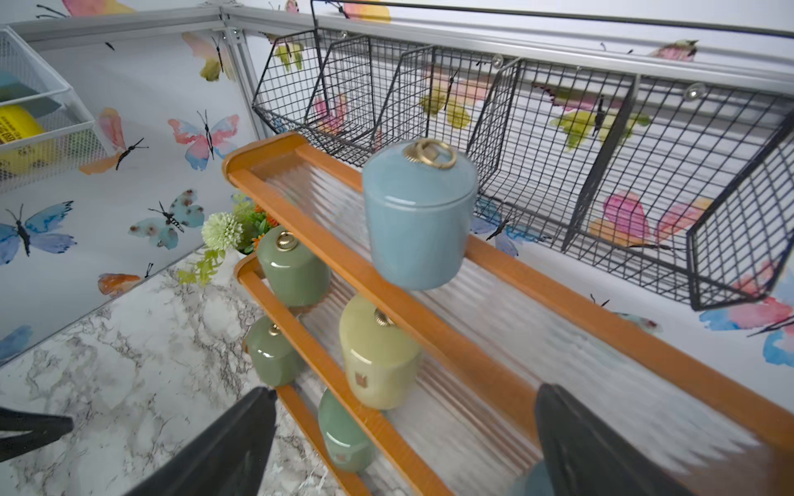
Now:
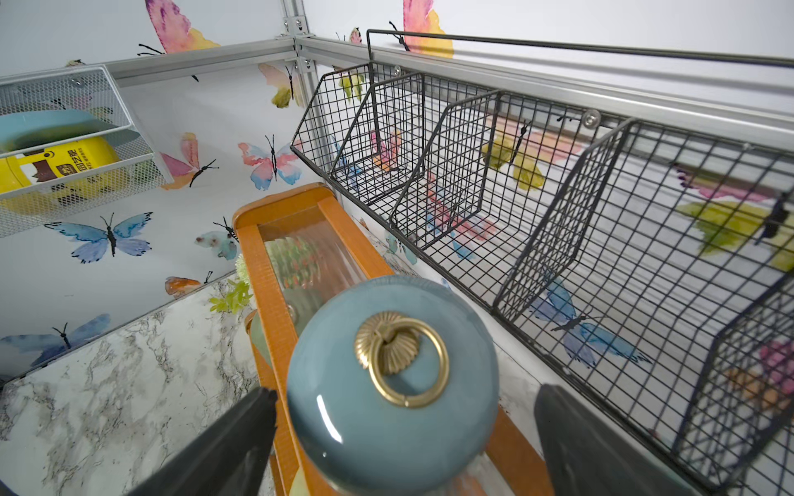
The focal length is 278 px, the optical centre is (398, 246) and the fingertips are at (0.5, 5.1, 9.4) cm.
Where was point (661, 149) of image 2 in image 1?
[538, 77]
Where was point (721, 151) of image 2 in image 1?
[567, 73]
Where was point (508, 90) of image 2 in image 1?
[440, 45]
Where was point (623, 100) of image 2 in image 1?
[515, 45]
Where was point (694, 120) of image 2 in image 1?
[552, 55]
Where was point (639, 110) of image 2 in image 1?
[524, 52]
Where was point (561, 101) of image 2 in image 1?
[477, 50]
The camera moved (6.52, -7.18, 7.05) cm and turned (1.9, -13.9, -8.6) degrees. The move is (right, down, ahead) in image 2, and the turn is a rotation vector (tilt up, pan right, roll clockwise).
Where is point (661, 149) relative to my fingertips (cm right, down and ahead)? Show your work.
Same point in image 1: (538, 77)
Lens distortion: small, but non-square pixels can throw off triangulation
Depth ≈ 19.6 cm
Right of the camera ≈ 18.6 cm
Down from the camera ≈ -6.4 cm
Offset = (right, down, depth) - fingertips = (18.6, -6.4, 19.6) - (0.5, 5.1, 9.4) = (18.1, -11.5, 10.2) cm
Between the fingers? no
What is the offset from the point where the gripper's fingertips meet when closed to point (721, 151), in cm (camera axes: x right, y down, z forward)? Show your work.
Same point in image 1: (567, 73)
Lens distortion: small, but non-square pixels can throw off triangulation
Depth ≈ 17.3 cm
Right of the camera ≈ 20.2 cm
Down from the camera ≈ -5.5 cm
Offset = (right, down, depth) - fingertips = (20.2, -5.5, 17.3) - (0.5, 5.1, 9.4) = (19.7, -10.6, 7.9) cm
Between the fingers? no
